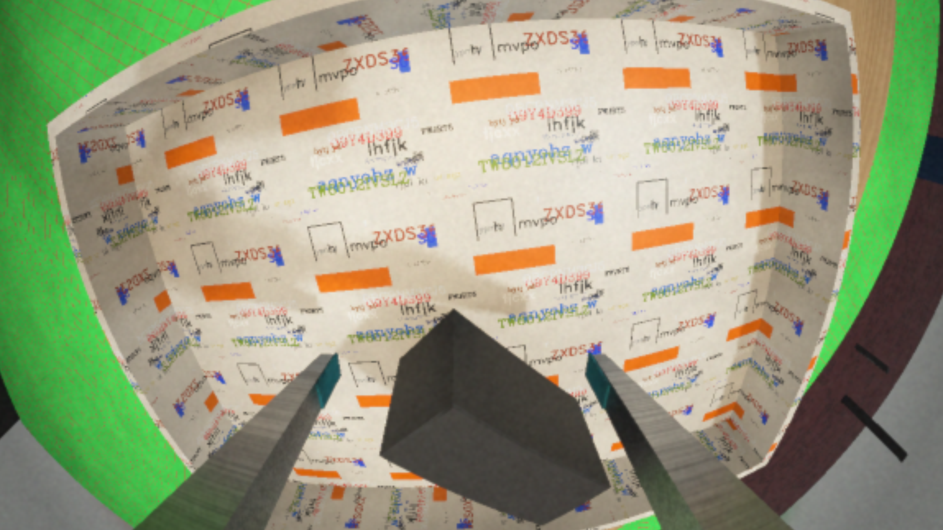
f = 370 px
In the approach direction, what's the distance between the fingertips and the tray near (478, 196)? Tell me briefly.
Something like 3.0 centimeters.
How far are the tips of the gripper jaws from the box near (490, 427)? Tell me briefly.
roughly 2.0 centimeters
left or right of the jaws: the spot at pixel (78, 97)
Tell me briefly.
The answer is left.
If the end effector should aim straight at the tray near (478, 196), what in-plane move is needed? Tell me briefly.
The move is 0.5 centimeters to the right and 4.6 centimeters up.
